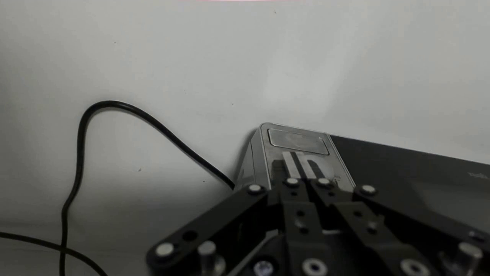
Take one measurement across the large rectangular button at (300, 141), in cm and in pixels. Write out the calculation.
Physical span ≈ 6.0 cm
Edges: (268, 136), (326, 146)
Span in the image = sqrt((326 - 268)^2 + (146 - 136)^2) = 59 px
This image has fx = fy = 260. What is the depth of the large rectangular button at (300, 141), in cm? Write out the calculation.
Distance = focal length * physical span / span in the image = 260 * 6.0 / 59 = 26.4 cm
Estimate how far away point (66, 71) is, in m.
0.244
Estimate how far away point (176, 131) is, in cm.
29.1
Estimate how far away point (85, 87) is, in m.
0.254
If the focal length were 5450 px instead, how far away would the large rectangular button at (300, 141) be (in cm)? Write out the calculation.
Distance = focal length * physical span / span in the image = 5450 * 6.0 / 59 = 554.2 cm
